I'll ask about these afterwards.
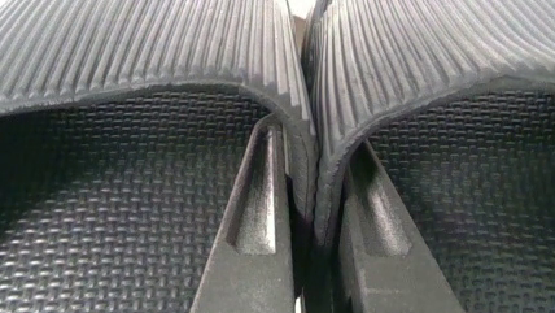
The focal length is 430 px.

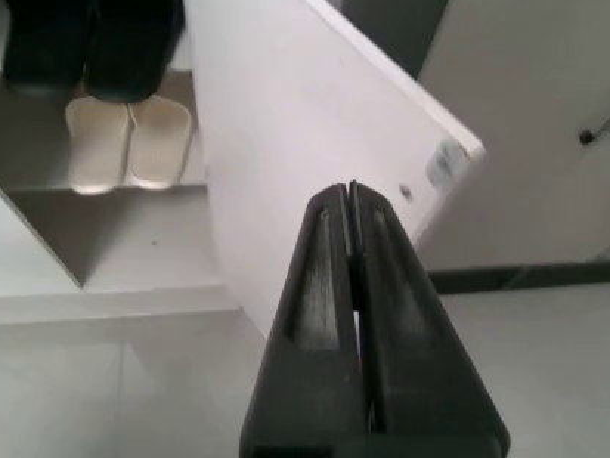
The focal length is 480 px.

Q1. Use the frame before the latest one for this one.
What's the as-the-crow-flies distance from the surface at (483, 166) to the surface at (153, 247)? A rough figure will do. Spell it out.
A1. Eleven centimetres

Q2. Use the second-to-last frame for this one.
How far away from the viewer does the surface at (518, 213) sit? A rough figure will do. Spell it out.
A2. Fourteen centimetres

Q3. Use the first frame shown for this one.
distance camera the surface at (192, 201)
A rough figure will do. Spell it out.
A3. Fourteen centimetres

